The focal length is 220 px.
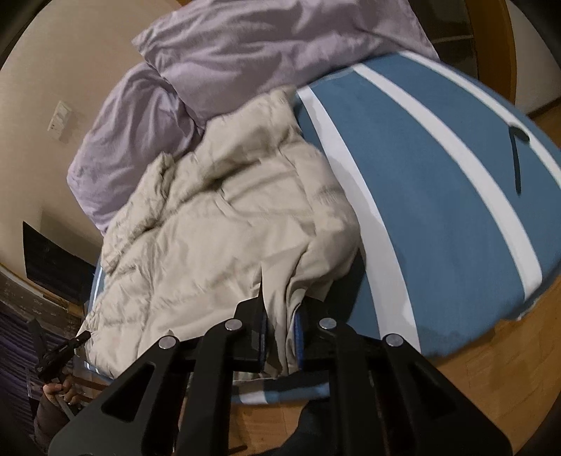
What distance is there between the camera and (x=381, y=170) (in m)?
0.208

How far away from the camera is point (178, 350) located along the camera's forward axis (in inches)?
2.54

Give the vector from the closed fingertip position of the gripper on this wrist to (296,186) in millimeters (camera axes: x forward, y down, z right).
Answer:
(90, -82, 16)

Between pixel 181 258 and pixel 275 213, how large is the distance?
0.437 ft

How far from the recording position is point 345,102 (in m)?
0.292

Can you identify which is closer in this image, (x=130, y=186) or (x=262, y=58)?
(x=262, y=58)

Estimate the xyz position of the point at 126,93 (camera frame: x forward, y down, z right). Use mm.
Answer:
(365, -353, -391)

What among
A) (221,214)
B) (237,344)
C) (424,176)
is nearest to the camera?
(237,344)

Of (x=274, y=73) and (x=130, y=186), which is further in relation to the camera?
(x=130, y=186)

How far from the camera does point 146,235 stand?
0.327 metres

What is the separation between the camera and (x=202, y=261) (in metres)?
0.221

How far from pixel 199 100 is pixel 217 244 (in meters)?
0.387

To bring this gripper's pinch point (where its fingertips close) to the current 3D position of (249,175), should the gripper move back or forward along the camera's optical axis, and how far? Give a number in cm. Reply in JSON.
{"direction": "forward", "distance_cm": 12.9}

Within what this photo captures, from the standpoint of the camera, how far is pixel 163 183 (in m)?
0.348

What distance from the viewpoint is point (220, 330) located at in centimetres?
7.3

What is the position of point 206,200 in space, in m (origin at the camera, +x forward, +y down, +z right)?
(0.275, -0.042, -0.097)

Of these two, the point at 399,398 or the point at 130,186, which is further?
the point at 130,186

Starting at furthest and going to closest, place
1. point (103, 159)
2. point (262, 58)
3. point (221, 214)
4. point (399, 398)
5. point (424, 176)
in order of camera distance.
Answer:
1. point (103, 159)
2. point (262, 58)
3. point (221, 214)
4. point (424, 176)
5. point (399, 398)

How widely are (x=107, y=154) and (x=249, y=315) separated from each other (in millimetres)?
640

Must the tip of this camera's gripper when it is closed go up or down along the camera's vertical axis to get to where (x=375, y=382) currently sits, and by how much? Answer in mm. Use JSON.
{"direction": "down", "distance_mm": 21}

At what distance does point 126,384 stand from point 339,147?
0.289 metres

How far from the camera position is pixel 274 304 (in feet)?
0.312

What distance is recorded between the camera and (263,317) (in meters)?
0.087

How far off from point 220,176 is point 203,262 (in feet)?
0.398

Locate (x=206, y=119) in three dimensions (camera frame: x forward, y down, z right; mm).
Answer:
(468, -279, -182)

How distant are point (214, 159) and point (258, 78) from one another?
259 mm

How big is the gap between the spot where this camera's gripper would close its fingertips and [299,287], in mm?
29
